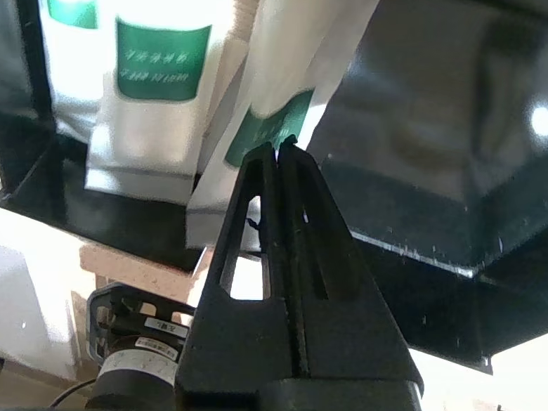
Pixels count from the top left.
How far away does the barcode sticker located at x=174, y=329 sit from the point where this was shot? 42.6 centimetres.
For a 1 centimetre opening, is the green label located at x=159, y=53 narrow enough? No.
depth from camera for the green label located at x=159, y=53 12.8 centimetres.
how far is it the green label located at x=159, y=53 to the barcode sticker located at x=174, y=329 34.8 centimetres.
